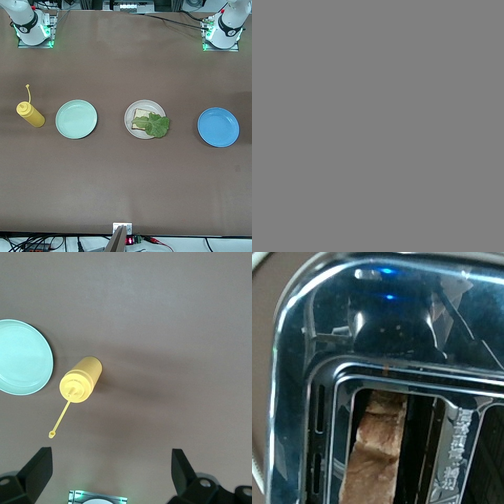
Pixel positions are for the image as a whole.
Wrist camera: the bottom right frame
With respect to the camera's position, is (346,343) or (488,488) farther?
(488,488)

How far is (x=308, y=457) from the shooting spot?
167 mm

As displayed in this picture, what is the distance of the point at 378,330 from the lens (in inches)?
5.82

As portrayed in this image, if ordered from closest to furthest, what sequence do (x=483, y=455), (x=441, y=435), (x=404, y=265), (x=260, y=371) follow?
(x=404, y=265), (x=441, y=435), (x=483, y=455), (x=260, y=371)

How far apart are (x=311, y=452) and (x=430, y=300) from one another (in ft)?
0.249

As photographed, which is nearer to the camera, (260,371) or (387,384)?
(387,384)

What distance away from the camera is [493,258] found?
0.467 feet

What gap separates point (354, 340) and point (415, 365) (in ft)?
0.077

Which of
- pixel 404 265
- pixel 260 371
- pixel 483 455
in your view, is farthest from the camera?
pixel 260 371

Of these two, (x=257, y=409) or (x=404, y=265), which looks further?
(x=257, y=409)

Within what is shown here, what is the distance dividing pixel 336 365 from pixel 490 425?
9.1 centimetres

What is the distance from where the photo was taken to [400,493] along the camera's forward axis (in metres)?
0.198

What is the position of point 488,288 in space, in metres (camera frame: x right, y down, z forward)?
(0.039, -0.031, 0.141)

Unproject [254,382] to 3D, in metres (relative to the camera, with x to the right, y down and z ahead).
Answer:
(-0.100, 0.005, 0.352)

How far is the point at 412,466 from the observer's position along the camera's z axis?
0.628 ft

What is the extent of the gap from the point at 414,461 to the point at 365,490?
5.3 cm

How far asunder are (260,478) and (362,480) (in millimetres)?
259

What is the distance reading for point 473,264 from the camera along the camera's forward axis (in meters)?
0.141

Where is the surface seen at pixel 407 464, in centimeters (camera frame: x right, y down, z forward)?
(1.4, 4.1, 19.2)

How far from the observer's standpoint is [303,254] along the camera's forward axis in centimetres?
31.4

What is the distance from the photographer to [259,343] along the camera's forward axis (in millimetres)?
340

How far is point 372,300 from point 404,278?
0.013m

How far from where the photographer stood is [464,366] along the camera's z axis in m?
0.151
